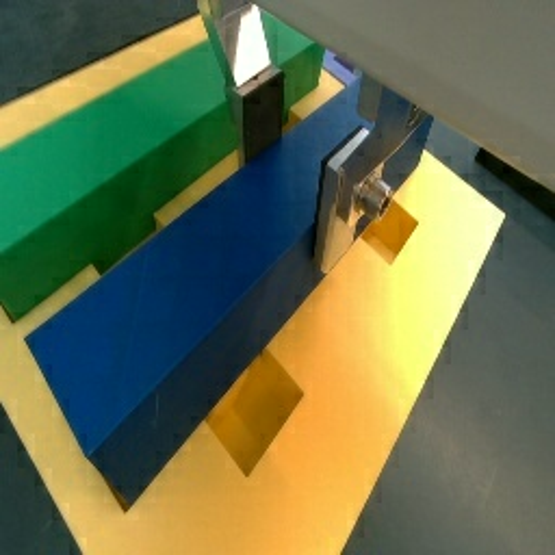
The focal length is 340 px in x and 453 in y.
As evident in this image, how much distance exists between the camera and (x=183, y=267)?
4.34 inches

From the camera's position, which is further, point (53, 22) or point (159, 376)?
point (53, 22)

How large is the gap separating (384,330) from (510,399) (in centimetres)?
11.6

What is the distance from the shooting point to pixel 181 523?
0.356 ft

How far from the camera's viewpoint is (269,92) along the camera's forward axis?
13.3 cm

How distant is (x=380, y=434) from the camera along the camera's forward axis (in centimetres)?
12.9

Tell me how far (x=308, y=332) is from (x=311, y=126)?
6.9 centimetres

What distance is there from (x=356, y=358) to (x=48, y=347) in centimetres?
11.0

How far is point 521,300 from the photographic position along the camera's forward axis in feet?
0.786

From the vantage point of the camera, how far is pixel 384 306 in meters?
0.156

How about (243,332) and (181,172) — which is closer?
(243,332)

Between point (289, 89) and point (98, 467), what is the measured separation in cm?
17.7

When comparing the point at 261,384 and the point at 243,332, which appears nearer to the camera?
the point at 243,332

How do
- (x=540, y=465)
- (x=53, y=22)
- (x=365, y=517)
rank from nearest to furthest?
(x=365, y=517), (x=540, y=465), (x=53, y=22)

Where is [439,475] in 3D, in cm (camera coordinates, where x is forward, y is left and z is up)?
(17.9, -9.0, -7.8)

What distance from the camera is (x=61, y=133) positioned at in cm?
14.0

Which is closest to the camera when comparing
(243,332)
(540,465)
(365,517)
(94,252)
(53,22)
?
(243,332)

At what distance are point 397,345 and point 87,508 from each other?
0.125 metres

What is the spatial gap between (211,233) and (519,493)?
19.3cm

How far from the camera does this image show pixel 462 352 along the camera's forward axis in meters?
0.215

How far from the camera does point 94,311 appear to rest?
0.100 metres

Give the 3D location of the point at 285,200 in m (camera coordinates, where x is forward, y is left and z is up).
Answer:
(0.129, -0.005, 0.023)

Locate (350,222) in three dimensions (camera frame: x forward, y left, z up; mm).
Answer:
(116, -27, 15)
